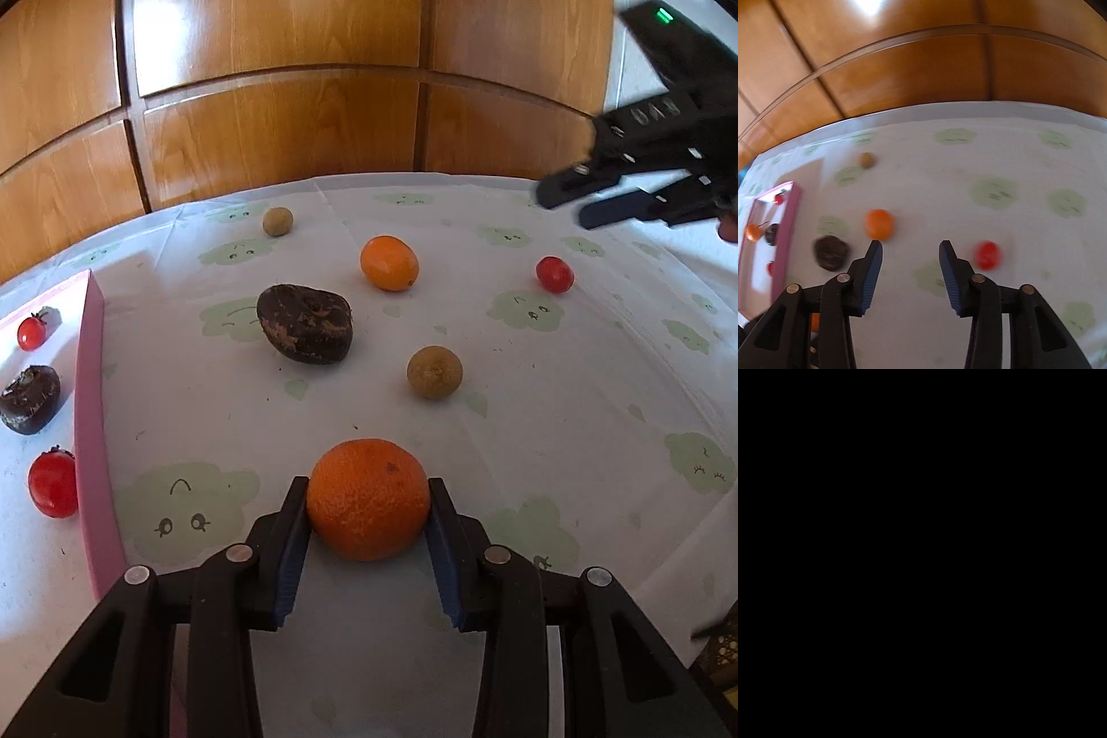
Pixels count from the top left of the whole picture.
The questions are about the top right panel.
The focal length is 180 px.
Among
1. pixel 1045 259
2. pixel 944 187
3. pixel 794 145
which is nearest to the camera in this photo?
pixel 1045 259

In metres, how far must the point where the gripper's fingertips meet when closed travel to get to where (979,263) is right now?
0.075

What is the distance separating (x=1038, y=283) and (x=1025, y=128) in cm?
23.9

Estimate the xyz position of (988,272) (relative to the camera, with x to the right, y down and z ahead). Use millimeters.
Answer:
(70, 89, 155)

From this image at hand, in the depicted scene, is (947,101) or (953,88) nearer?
(953,88)

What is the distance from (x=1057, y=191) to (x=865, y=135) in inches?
13.93

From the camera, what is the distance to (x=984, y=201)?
202 mm

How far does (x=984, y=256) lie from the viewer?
0.150m

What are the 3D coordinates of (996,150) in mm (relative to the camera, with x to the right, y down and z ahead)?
(109, -51, 241)

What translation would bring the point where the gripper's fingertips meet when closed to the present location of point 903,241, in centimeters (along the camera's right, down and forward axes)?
(-1.5, 2.0, 7.1)

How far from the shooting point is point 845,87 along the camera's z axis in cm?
35.0

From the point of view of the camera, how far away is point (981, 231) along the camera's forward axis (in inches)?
7.18

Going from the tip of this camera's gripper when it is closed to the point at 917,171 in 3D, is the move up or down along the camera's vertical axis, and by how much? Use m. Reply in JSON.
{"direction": "up", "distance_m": 0.065}

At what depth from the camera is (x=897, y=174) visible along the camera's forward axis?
0.842 ft

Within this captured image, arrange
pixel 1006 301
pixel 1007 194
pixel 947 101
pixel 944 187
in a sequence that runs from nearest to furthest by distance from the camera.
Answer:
pixel 1006 301 → pixel 1007 194 → pixel 944 187 → pixel 947 101

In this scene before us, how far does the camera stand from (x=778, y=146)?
0.503 meters

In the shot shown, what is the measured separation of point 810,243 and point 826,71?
1.252 ft

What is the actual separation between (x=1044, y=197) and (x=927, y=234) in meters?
0.157

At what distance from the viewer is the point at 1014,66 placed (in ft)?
0.822

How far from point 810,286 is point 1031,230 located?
0.985 ft

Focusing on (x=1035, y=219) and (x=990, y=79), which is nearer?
(x=1035, y=219)

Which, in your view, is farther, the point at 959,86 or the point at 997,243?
the point at 959,86

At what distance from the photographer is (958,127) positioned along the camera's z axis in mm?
286

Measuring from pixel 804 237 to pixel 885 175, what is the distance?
17.3cm

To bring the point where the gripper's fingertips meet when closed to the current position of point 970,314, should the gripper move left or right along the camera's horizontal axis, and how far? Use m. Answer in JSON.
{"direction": "right", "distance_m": 0.030}

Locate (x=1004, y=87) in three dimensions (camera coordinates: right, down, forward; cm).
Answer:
(17.5, -20.6, 29.8)

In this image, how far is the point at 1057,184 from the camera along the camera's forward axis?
0.616ft
